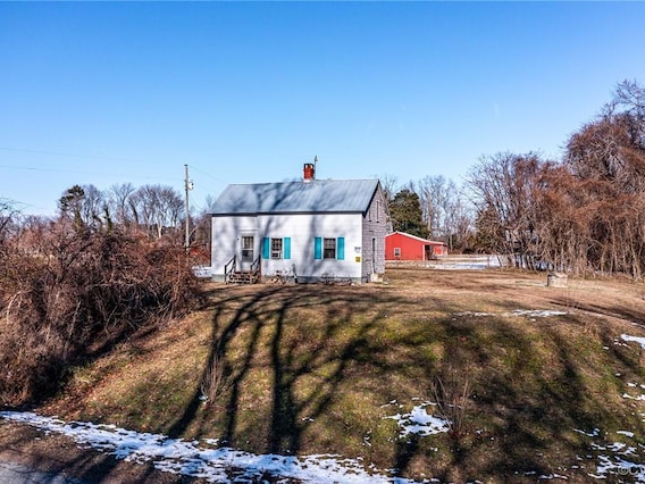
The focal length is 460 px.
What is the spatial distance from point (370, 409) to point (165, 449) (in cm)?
295

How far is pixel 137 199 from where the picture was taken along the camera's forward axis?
77166 millimetres

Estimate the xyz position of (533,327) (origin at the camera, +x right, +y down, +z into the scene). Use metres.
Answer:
(4.61, 1.88, 10.13)

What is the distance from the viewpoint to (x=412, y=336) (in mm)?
9814

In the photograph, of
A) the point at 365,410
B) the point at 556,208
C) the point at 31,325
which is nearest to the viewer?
the point at 365,410

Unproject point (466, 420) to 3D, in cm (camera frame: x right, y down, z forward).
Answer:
(205, 255, 661)

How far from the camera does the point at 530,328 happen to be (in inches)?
396

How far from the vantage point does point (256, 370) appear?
8752mm

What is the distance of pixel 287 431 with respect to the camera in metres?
6.58

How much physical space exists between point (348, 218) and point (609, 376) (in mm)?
13375

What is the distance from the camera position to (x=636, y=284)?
22761mm

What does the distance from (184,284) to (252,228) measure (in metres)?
9.74

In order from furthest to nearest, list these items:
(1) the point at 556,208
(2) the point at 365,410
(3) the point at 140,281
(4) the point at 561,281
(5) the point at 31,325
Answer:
(1) the point at 556,208
(4) the point at 561,281
(3) the point at 140,281
(5) the point at 31,325
(2) the point at 365,410

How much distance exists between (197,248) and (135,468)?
779 cm

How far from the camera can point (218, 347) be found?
995 centimetres

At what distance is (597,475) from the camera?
529 cm

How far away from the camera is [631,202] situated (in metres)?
24.5

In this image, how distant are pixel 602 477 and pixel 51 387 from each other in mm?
8692

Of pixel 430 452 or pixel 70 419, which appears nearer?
pixel 430 452

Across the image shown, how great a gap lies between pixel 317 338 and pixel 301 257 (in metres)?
10.9

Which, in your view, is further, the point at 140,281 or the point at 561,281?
the point at 561,281

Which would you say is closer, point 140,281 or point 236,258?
point 140,281

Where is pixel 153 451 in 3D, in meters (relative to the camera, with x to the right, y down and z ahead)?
(-2.18, 2.71, 6.02)
